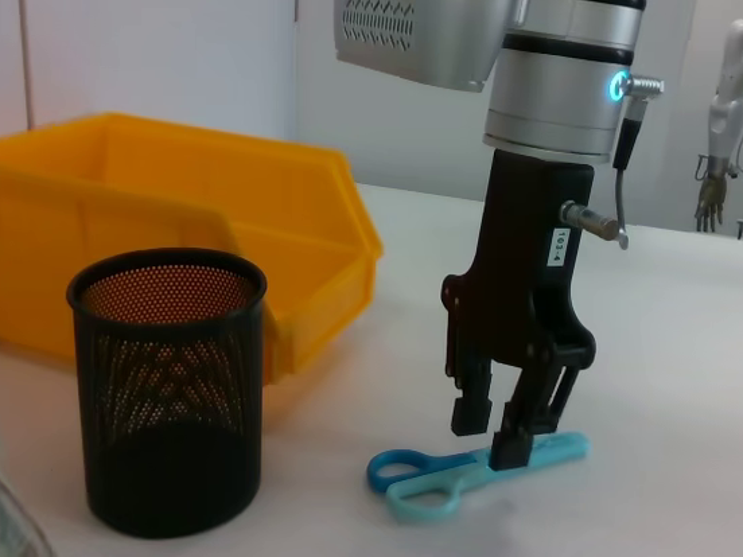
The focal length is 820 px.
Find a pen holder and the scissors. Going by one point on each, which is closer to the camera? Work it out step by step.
Pen holder: pixel (167, 455), depth: about 34.2 cm
Scissors: pixel (451, 475), depth: about 39.5 cm
Compare the depths: 34.2 < 39.5
Closer to the camera: pen holder
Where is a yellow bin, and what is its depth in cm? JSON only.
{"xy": [66, 197], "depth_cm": 43.2}
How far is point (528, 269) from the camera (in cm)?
32.9
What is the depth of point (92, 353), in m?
0.331
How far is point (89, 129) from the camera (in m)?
0.553
